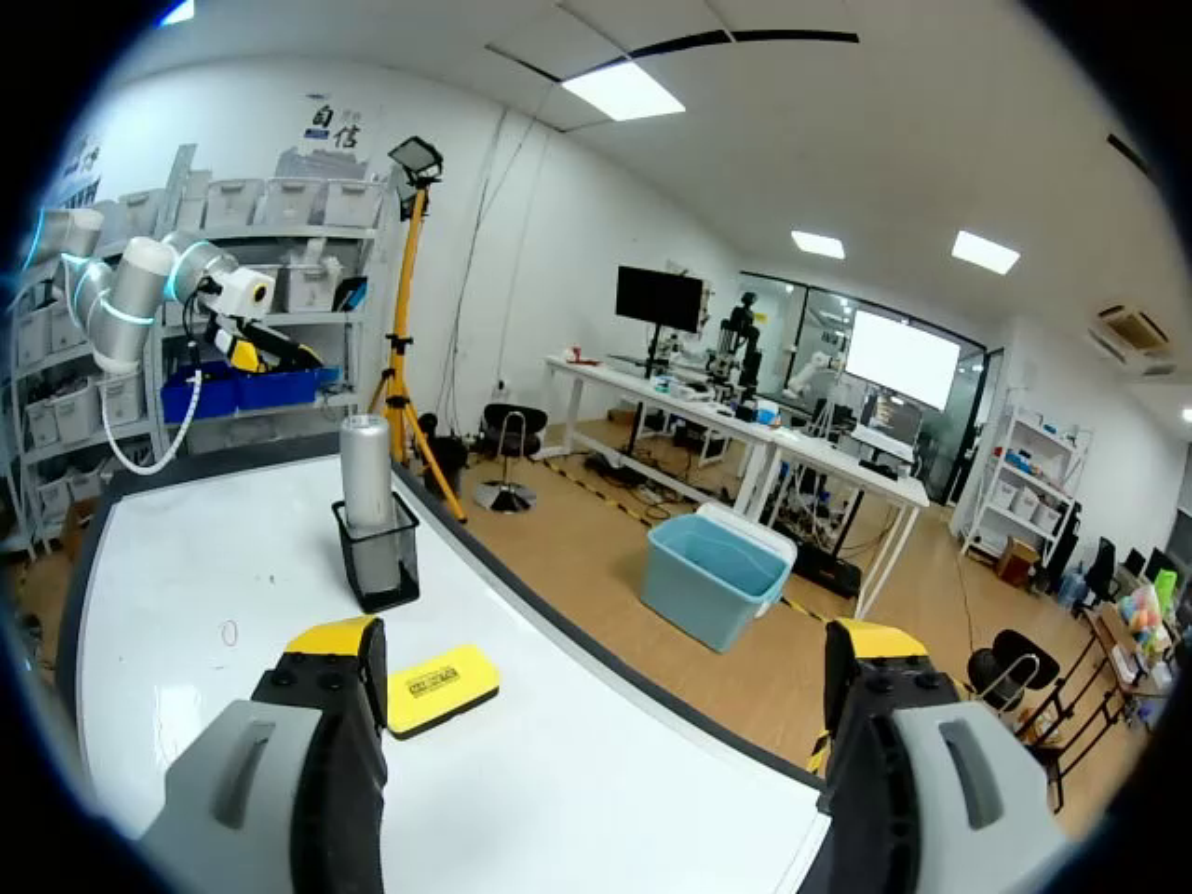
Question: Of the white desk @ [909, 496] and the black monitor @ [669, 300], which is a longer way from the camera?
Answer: Of the two, the white desk @ [909, 496] and the black monitor @ [669, 300], the farther is the black monitor.

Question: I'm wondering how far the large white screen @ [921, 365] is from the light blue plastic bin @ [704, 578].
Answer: The light blue plastic bin @ [704, 578] and the large white screen @ [921, 365] are 1.510 m apart.

